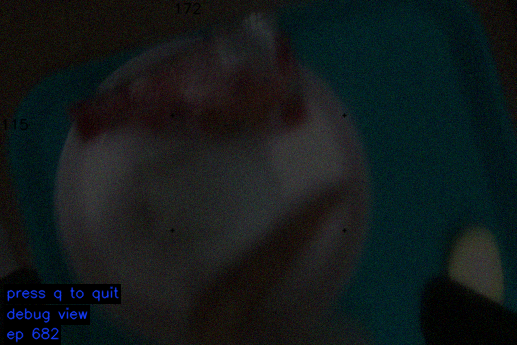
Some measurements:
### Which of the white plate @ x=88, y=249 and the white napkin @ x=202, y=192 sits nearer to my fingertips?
The white napkin

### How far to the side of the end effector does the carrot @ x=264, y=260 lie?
Right 2 centimetres

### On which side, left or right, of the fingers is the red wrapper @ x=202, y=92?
Left

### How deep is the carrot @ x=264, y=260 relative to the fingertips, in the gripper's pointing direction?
11 centimetres

